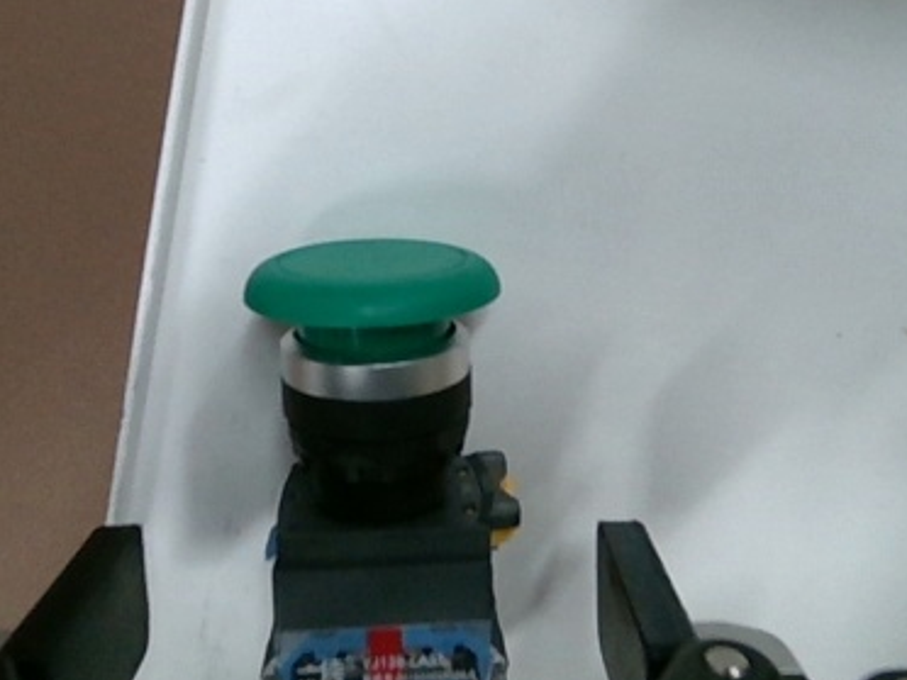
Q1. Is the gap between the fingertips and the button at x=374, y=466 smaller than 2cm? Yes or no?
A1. no

